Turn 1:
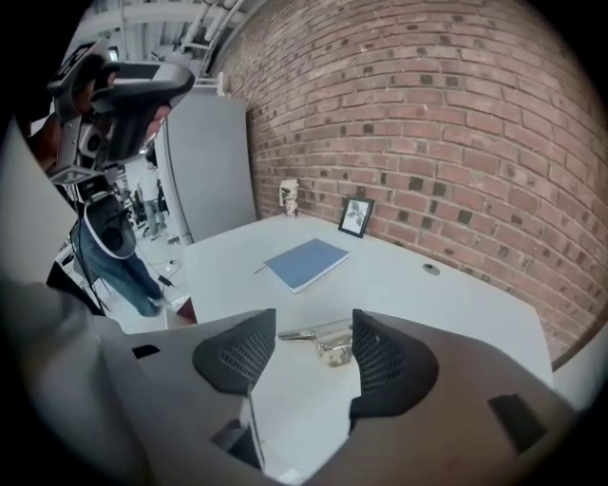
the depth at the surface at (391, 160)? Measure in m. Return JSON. {"result_m": 0.402}
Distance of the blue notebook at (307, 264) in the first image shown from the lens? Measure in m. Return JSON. {"result_m": 0.379}
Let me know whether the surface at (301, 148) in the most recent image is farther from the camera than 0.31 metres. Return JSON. {"result": true}
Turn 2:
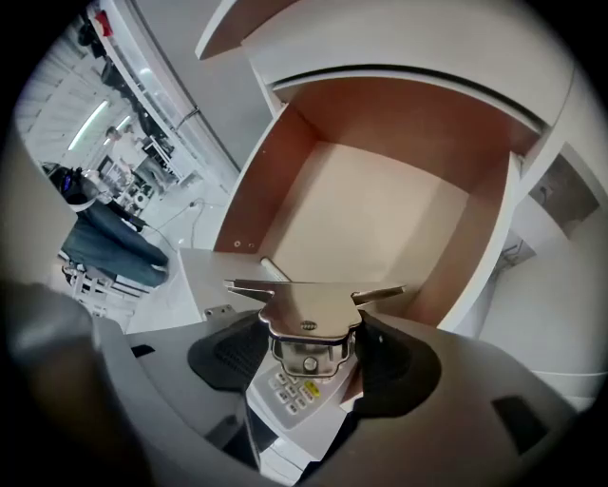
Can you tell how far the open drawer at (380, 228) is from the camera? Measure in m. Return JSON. {"result_m": 0.183}
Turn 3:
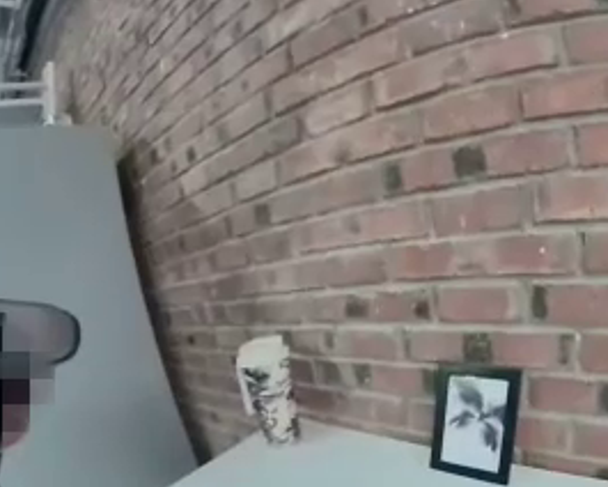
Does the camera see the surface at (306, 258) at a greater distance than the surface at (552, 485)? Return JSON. {"result": true}
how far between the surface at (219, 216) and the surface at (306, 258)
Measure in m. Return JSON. {"result_m": 0.238}
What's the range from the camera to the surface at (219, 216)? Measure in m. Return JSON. {"result_m": 0.721}
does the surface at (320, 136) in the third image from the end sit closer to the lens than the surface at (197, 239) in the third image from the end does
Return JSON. {"result": true}
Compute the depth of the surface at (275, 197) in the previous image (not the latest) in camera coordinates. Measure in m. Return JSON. {"result_m": 0.252}
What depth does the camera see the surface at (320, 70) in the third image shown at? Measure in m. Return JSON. {"result_m": 0.528}
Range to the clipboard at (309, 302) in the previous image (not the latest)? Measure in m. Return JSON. {"result_m": 0.089}
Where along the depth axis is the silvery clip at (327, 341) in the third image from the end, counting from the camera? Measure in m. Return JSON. {"result_m": 0.182}
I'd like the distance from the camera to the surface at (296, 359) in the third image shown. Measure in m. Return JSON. {"result_m": 0.617}
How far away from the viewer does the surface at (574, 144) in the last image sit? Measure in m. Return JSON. {"result_m": 0.319}
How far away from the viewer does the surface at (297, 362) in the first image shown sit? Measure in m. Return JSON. {"result_m": 0.182}
